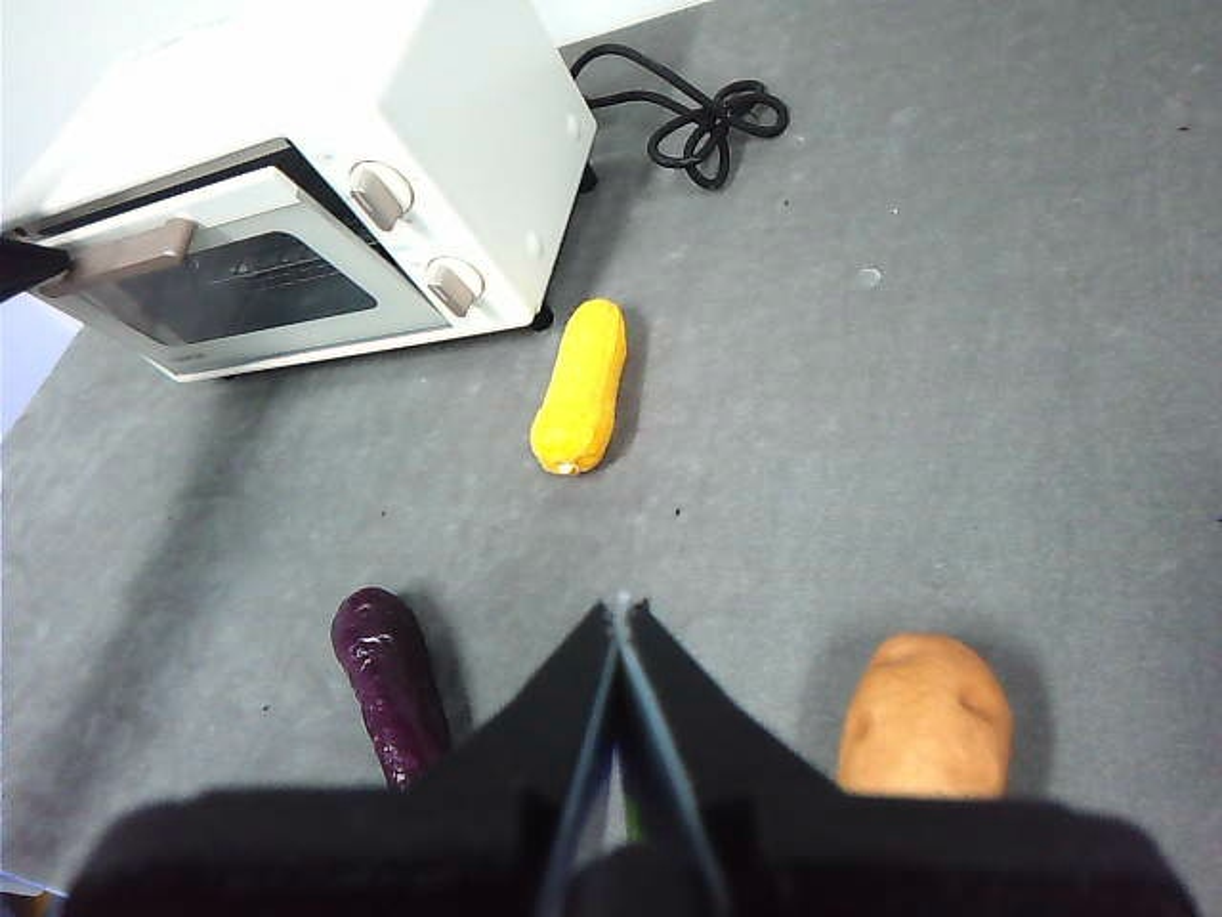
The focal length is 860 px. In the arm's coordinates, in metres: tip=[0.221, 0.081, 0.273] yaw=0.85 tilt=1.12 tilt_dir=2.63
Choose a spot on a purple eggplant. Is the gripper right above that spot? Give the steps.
Purple eggplant: at (375, 631)
Where the gripper would land: below the picture
Offset right in the picture: about -0.240 m
Offset up in the picture: about 0.162 m
Picture right, in the arm's axes = (cos(yaw), sin(yaw)) = (cos(0.85), sin(0.85)) = (0.660, 0.751)
Picture up, in the arm's axes = (-sin(yaw), cos(yaw)) = (-0.751, 0.660)
Move = offset right * picture right + offset up * picture up = -0.240 * (0.660, 0.751) + 0.162 * (-0.751, 0.660) = (-0.280, -0.073) m
Goal = tip + move = (0.221, 0.081) + (-0.280, -0.073) = (-0.059, 0.008) m
Distance to move = sqrt((-0.280)^2 + (-0.073)^2) = 0.289 m
Lined up (within 0.02 m)? 0.289 >= 0.02, so no
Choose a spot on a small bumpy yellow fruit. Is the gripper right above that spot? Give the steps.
Small bumpy yellow fruit: at (575, 421)
Where the gripper would land: below the picture
Offset right in the picture: about -0.121 m
Offset up in the picture: about 0.266 m
Picture right, in the arm's axes = (cos(yaw), sin(yaw)) = (cos(0.85), sin(0.85)) = (0.660, 0.751)
Picture up, in the arm's axes = (-sin(yaw), cos(yaw)) = (-0.751, 0.660)
Move = offset right * picture right + offset up * picture up = -0.121 * (0.660, 0.751) + 0.266 * (-0.751, 0.660) = (-0.280, 0.085) m
Goal = tip + move = (0.221, 0.081) + (-0.280, 0.085) = (-0.059, 0.166) m
Distance to move = sqrt((-0.280)^2 + 0.085^2) = 0.293 m
Lined up (within 0.02 m)? 0.293 >= 0.02, so no
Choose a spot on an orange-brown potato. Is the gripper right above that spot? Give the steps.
Orange-brown potato: at (927, 721)
Where the gripper would land: below the picture
Offset right in the picture: about 0.033 m
Offset up in the picture: about 0.060 m
Picture right, in the arm's axes = (cos(yaw), sin(yaw)) = (cos(0.85), sin(0.85)) = (0.660, 0.751)
Picture up, in the arm's axes = (-sin(yaw), cos(yaw)) = (-0.751, 0.660)
Move = offset right * picture right + offset up * picture up = 0.033 * (0.660, 0.751) + 0.060 * (-0.751, 0.660) = (-0.023, 0.064) m
Goal = tip + move = (0.221, 0.081) + (-0.023, 0.064) = (0.198, 0.145) m
Distance to move = sqrt((-0.023)^2 + 0.064^2) = 0.068 m
Lined up (within 0.02 m)? 0.068 >= 0.02, so no
